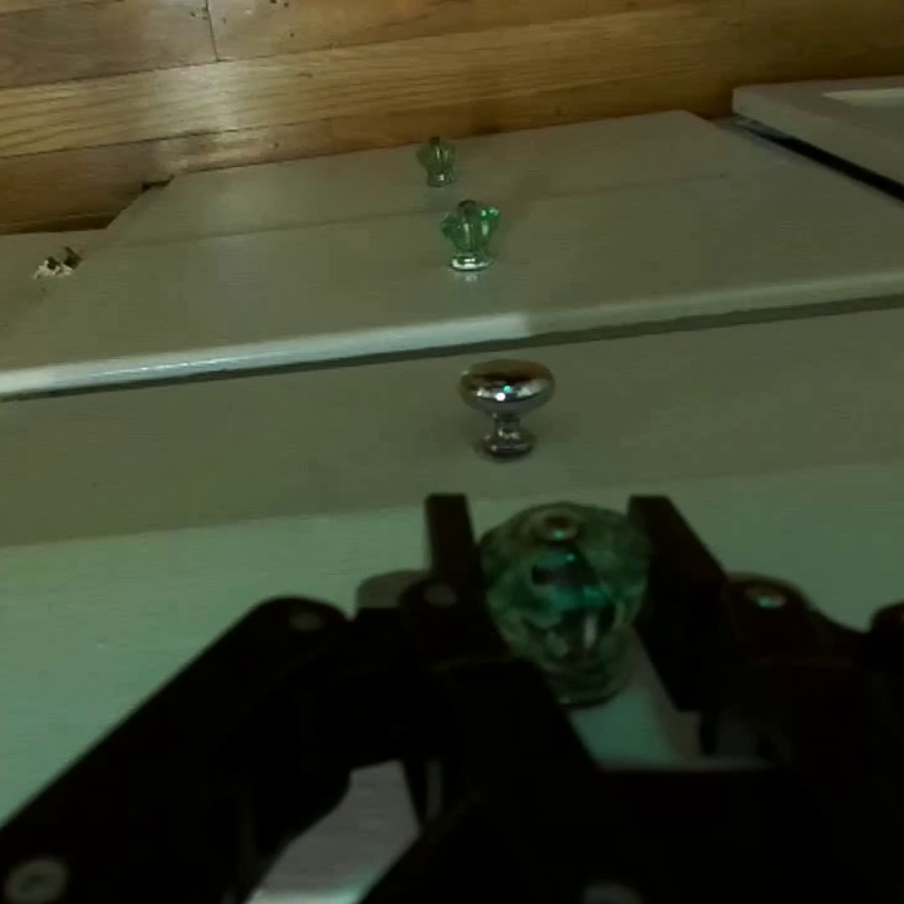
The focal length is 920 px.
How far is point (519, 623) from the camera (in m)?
0.160
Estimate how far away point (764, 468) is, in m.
0.277
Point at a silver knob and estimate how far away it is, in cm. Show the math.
Pixel: (506, 406)
Edge pixels: (507, 359), (507, 458)
Apparent span = 458 − 359 = 99 px
Actual span ≈ 3.2 cm
Depth = focal length × actual span ÷ apparent span = 920 × 3.2 ÷ 99 = 29.7 cm
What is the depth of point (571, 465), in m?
0.293
